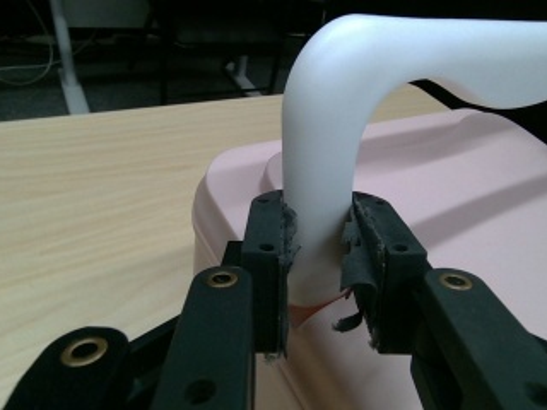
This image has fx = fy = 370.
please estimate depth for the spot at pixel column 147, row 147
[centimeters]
Depth: 38.3cm.
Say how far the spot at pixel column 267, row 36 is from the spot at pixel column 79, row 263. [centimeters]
Around 115.1cm, point to point.
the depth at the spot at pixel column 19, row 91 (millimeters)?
1480mm from the camera.
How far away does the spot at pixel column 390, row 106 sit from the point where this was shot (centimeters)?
Maybe 56.5cm.
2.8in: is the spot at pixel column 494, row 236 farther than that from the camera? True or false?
true
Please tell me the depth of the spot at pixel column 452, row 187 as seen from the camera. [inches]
Close to 7.2in.
